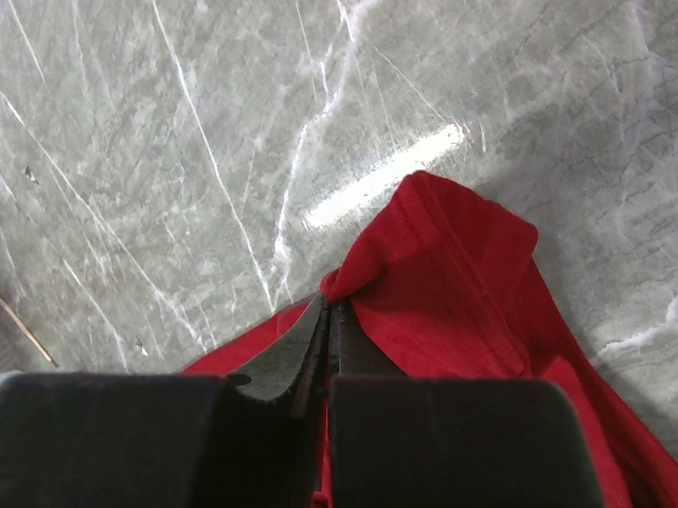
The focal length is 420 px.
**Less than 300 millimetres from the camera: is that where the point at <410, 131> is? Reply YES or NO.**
YES

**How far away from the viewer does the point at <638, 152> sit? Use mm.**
Looks like 156 millimetres.

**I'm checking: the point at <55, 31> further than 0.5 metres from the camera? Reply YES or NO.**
NO

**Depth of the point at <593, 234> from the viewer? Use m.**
Depth: 0.174 metres.

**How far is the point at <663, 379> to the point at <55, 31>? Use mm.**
approx 424 millimetres

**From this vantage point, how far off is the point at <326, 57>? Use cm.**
It's roughly 20.3 centimetres from the lens.

